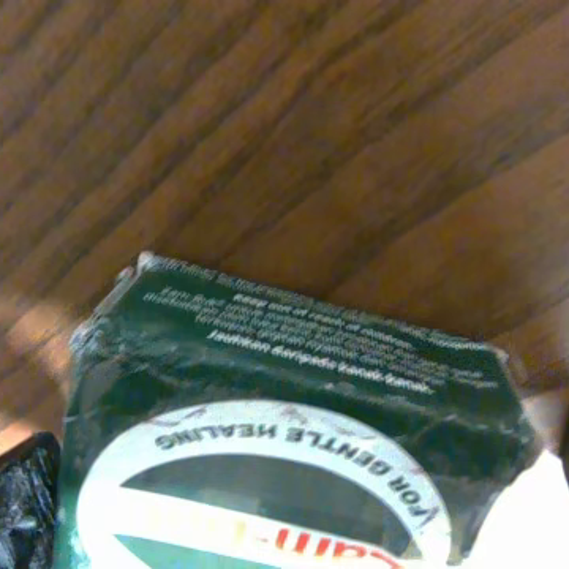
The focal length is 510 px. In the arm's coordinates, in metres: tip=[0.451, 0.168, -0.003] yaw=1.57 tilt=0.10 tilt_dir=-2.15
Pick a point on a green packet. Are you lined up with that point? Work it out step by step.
Green packet: at (301, 435)
Spot straight below the gripper: (300, 470)
Offset right in the picture ≈ 0.002 m
Offset up in the picture ≈ 0.024 m
Picture right, in the arm's axes = (cos(yaw), sin(yaw)) = (cos(1.57), sin(1.57)) = (0.001, 1.000)
Picture up, in the arm's axes = (-sin(yaw), cos(yaw)) = (-1.000, 0.001)
Move = offset right × picture right + offset up × picture up = 0.002 × (0.001, 1.000) + 0.024 × (-1.000, 0.001) = (-0.024, 0.002) m
New position = tip + move = (0.451, 0.168) + (-0.024, 0.002) = (0.427, 0.170) m
Distance to move = √((-0.024)² + 0.002²) = 0.024 m
Lined up (within 0.02 m)? 0.024 ≥ 0.02, so no
